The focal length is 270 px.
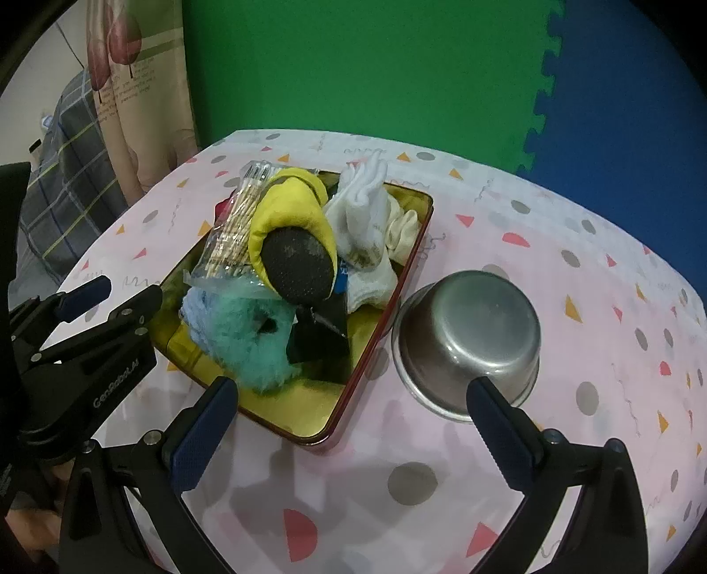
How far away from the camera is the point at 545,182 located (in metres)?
0.348

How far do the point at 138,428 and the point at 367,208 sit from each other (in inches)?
9.79

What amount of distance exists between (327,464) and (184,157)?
74.7 centimetres

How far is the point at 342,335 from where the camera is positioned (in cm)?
15.1

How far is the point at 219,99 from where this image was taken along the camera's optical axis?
0.498 metres

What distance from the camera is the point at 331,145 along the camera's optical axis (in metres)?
0.420

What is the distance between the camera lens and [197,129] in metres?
0.594

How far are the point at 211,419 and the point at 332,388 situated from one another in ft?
0.372

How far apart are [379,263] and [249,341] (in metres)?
0.110

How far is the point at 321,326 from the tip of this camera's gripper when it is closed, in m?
0.038

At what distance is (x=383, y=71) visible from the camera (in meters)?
0.340

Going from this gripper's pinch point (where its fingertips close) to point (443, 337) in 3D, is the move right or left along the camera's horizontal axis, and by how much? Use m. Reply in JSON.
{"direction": "right", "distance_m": 0.057}

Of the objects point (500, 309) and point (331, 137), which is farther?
point (331, 137)

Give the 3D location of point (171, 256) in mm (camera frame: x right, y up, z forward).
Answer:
(-213, 51, 270)

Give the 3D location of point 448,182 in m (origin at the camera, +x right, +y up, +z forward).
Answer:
(0.136, 0.164, 0.339)

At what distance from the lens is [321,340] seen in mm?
157

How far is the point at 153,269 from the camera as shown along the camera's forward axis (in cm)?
26.0

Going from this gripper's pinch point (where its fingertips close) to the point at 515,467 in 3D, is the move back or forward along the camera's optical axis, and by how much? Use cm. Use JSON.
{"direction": "back", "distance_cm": 6.7}

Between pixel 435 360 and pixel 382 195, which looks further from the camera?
pixel 382 195

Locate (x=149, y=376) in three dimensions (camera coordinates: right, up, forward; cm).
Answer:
(-17.9, -6.8, 18.6)

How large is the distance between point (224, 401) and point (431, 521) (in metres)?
0.146

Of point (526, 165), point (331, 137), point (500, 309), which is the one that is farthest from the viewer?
point (331, 137)

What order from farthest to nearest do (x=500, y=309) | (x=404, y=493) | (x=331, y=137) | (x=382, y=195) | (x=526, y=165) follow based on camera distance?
1. (x=331, y=137)
2. (x=526, y=165)
3. (x=382, y=195)
4. (x=500, y=309)
5. (x=404, y=493)

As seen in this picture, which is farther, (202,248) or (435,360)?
(202,248)

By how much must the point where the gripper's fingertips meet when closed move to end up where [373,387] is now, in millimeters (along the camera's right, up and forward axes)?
(15, -25, 57)

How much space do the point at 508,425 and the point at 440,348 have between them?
3.66 inches

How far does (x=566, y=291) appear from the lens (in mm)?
227
